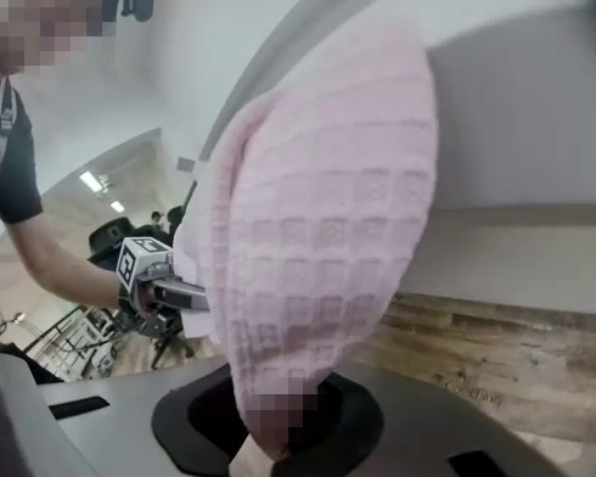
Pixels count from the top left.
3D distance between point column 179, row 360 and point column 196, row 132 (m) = 2.06
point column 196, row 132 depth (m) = 1.53
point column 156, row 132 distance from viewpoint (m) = 1.69
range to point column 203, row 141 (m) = 1.56
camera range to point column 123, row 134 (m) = 1.42
